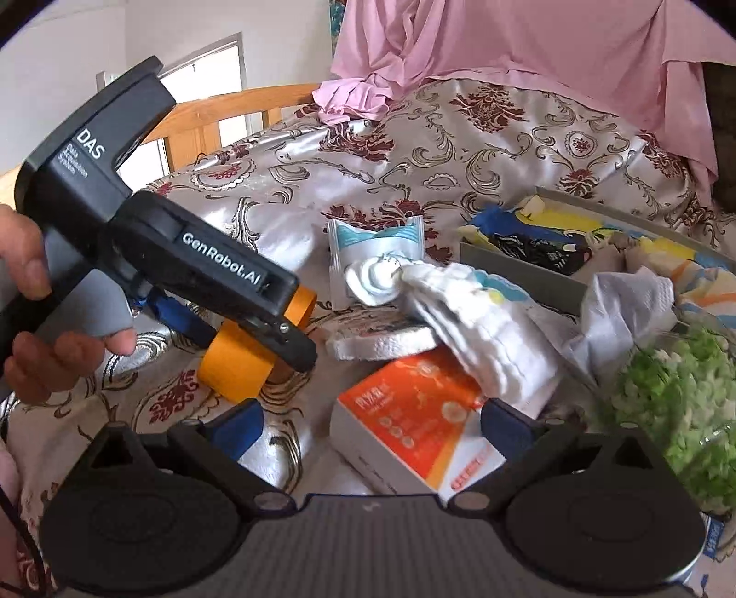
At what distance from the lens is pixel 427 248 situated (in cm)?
36.5

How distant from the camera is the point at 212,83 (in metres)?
1.27

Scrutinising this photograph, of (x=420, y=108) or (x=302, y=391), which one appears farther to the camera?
(x=420, y=108)

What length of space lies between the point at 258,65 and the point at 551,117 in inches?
49.87

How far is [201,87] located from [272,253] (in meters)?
1.72

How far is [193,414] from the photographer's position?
170mm

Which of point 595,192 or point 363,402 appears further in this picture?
point 595,192

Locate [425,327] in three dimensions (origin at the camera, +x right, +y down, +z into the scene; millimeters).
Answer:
(26, 4, 165)

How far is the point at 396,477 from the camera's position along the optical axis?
13.8 cm

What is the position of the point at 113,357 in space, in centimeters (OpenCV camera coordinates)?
(-19.8, 2.9, 20.6)

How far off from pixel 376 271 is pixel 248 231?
160 millimetres

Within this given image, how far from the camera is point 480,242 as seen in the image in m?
0.30

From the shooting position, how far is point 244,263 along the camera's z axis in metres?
0.12

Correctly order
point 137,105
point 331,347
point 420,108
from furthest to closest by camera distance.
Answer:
point 420,108 → point 331,347 → point 137,105

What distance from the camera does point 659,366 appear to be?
0.505 feet

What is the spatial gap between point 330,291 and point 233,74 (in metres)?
1.57

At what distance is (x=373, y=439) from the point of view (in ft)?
0.46

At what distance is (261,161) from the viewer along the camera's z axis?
1.253ft

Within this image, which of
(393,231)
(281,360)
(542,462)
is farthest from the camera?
(393,231)

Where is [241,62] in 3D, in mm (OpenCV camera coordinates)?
(-591, -1163, 1140)

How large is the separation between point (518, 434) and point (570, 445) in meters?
0.03

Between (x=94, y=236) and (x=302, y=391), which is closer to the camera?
(x=94, y=236)

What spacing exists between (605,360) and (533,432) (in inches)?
4.20
